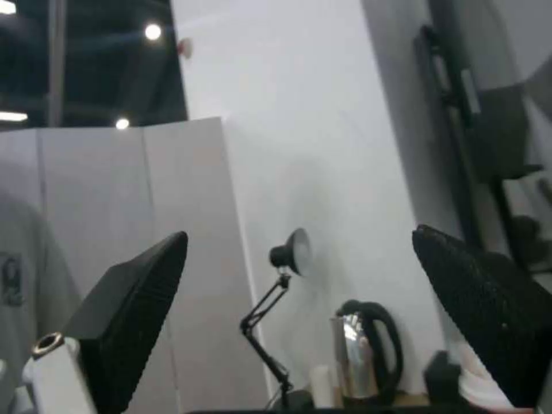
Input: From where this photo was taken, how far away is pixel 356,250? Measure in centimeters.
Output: 93.0 centimeters.
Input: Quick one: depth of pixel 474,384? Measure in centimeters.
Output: 37.8 centimeters.
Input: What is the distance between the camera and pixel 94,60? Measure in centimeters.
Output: 340.5 centimeters.
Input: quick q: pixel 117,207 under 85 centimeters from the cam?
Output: No.
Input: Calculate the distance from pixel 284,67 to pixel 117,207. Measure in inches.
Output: 32.3 inches.
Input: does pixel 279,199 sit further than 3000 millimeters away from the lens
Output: No.
